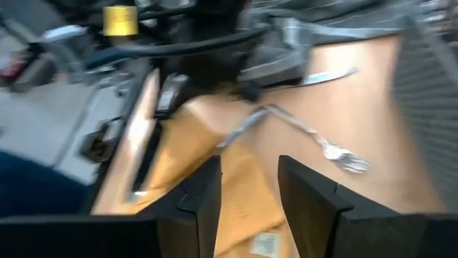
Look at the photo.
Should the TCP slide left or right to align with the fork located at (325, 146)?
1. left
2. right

2

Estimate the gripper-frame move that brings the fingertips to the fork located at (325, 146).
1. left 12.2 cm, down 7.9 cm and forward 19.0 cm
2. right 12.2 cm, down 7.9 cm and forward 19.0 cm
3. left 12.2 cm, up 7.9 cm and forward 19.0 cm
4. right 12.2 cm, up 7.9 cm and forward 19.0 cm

2

